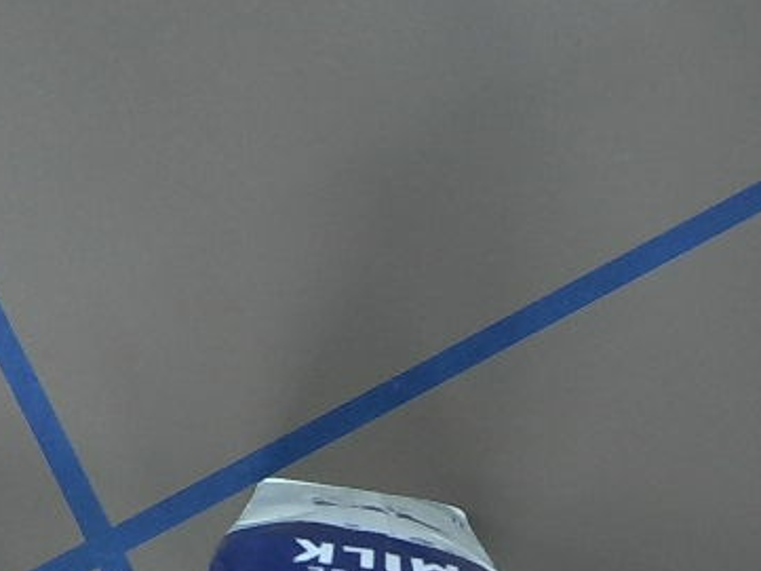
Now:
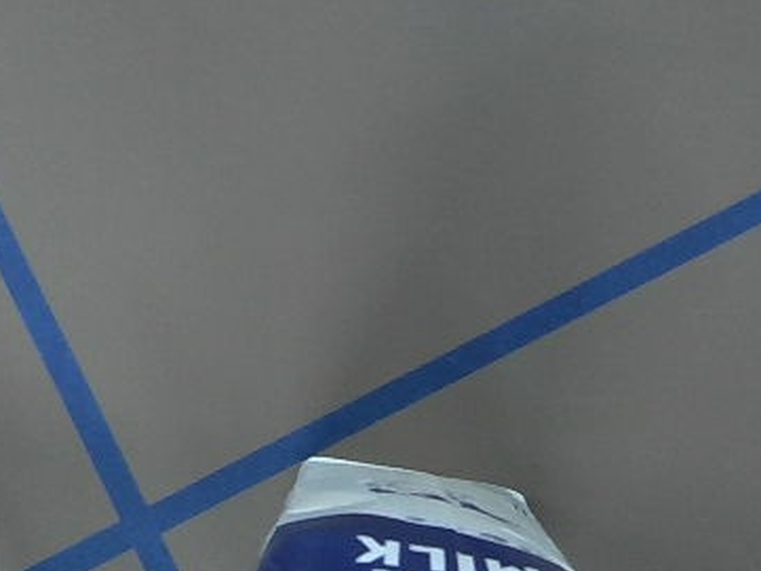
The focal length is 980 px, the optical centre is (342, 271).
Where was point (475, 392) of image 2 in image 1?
[418, 415]
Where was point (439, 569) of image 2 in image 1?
[368, 566]
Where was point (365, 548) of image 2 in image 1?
[302, 549]
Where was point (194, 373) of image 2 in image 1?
[155, 401]
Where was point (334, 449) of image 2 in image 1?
[287, 471]
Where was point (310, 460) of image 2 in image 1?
[265, 481]
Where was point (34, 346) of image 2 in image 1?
[4, 377]
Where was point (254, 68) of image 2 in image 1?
[209, 115]
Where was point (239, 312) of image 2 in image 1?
[197, 343]
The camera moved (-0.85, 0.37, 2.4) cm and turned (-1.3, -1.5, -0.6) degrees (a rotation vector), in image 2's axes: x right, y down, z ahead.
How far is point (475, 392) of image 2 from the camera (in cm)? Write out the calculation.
Match in image 1: (418, 415)
Lens distortion: small
With the camera's turn undone = (418, 415) rotated by (1.3, 1.5, 0.6) degrees = (442, 394)
Parallax in x = 442 - 475 = -33 px
Pixels from centre = 442 - 342 = 100 px
Depth = (focal length * move right - pixels from centre * move ahead) / parallax = (980 * (-0.85) - 100 * 2.4) / (-33) = (-833 - 240) / (-33) = -1073 / (-33) = 32.5 cm
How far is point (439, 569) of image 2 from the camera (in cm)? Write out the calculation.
Match in image 1: (368, 566)
Lens distortion: small
With the camera's turn undone = (368, 566) rotated by (1.3, 1.5, 0.6) degrees = (390, 543)
Parallax in x = 390 - 439 = -49 px
Pixels from centre = 390 - 342 = 48 px
Depth = (focal length * move right - pixels from centre * move ahead) / parallax = (980 * (-0.85) - 48 * 2.4) / (-49) = (-833 - 115.2) / (-49) = -948.2 / (-49) = 19.4 cm
